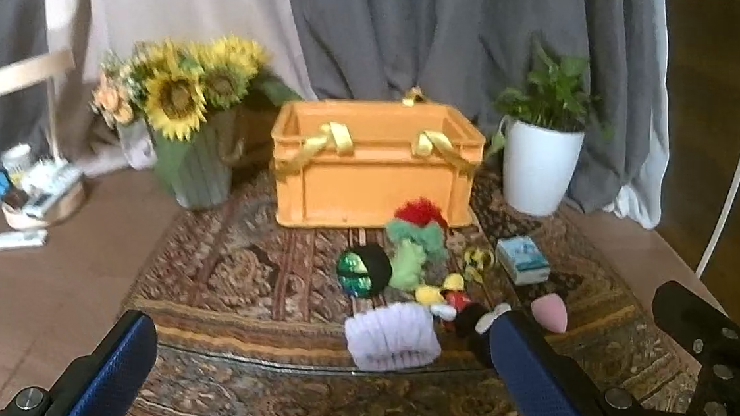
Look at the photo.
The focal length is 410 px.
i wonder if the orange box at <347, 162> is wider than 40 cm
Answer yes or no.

No.

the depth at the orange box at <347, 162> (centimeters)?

About 54 cm.

